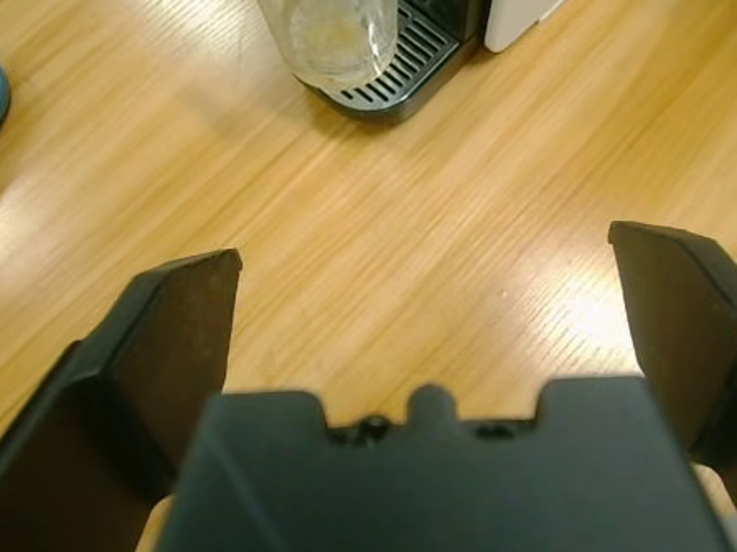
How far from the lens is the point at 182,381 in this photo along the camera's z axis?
3.85 inches

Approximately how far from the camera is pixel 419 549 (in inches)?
1.68

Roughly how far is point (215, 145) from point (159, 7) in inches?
4.21

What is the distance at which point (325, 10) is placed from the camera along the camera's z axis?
0.713 ft

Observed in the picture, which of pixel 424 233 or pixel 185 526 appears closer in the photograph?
pixel 185 526

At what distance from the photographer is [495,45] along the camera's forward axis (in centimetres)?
28.4

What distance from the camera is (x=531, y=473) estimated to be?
47mm

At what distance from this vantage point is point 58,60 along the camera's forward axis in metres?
0.319

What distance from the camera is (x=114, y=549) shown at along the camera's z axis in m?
0.081

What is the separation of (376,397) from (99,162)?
207 mm

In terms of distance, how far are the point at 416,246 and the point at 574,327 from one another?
3.78 inches

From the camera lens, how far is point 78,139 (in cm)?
30.2

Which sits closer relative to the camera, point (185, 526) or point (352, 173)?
point (185, 526)

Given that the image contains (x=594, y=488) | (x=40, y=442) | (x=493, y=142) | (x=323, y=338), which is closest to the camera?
(x=594, y=488)

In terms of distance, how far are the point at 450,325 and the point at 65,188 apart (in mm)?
229

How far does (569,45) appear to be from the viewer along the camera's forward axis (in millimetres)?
299

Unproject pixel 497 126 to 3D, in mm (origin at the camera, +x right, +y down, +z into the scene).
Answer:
(76, -89, 287)

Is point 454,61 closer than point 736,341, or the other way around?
point 736,341

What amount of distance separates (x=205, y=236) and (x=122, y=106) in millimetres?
99

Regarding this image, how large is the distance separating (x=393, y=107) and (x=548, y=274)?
0.406ft

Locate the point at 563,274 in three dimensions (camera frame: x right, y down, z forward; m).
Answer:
(0.107, -0.001, 0.260)

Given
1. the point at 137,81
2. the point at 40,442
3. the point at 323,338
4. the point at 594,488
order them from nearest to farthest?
the point at 594,488 < the point at 40,442 < the point at 323,338 < the point at 137,81

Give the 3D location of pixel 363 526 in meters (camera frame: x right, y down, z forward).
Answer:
(0.000, 0.023, 0.045)
